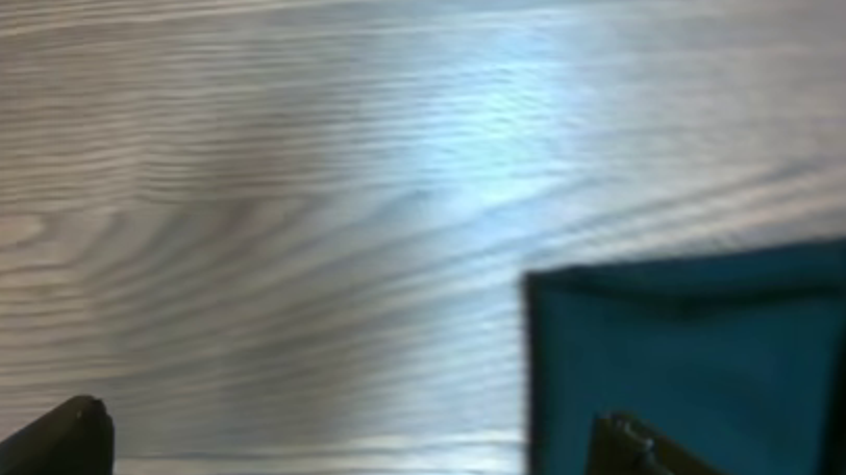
jaw tip to the black fabric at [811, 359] distance	32.0 centimetres
